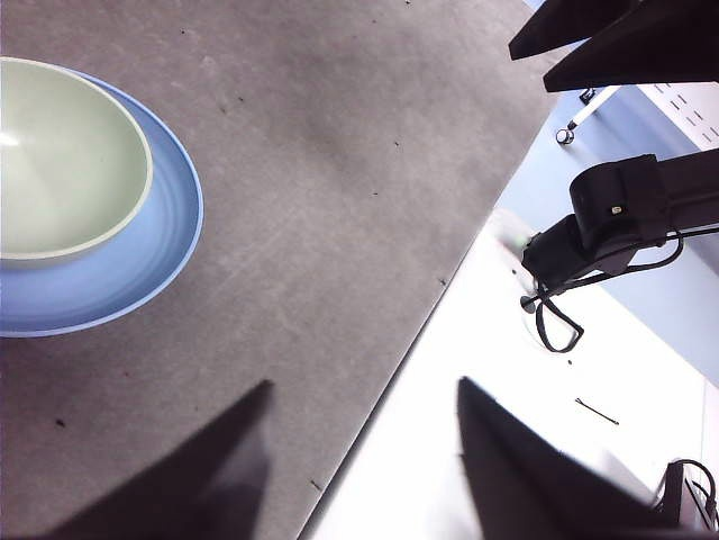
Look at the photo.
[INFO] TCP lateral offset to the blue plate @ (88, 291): 0.173 m left
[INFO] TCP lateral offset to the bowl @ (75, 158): 0.197 m left
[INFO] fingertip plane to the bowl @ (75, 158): 0.245 m
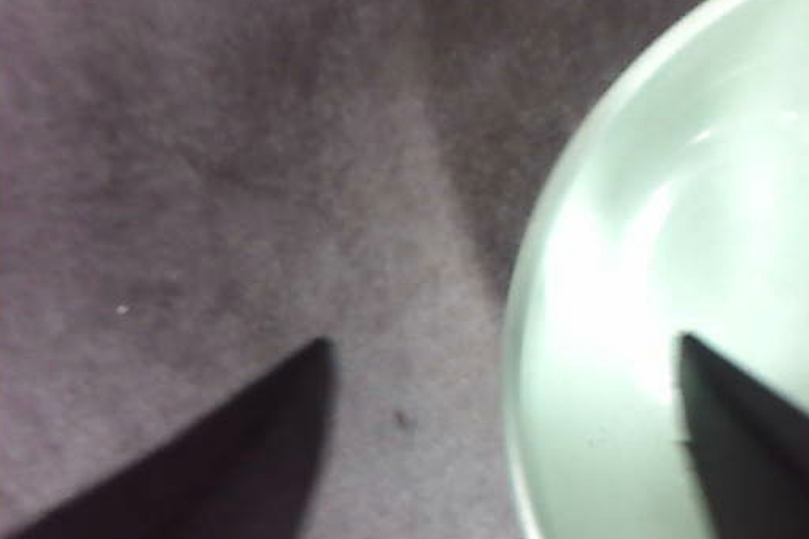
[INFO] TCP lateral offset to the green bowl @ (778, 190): 0.058 m right
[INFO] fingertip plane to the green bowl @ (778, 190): 0.042 m
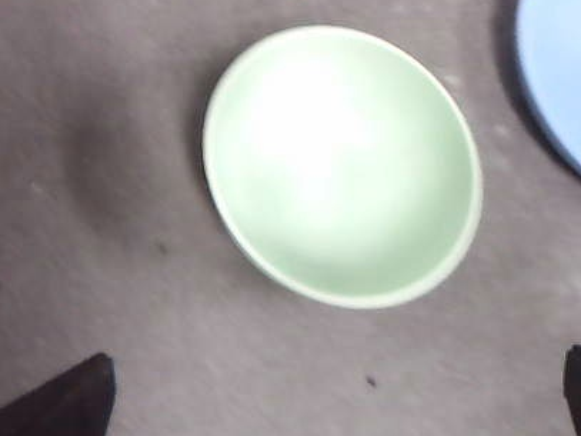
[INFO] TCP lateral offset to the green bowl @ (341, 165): 0.001 m left
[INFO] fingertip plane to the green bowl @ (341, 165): 0.237 m
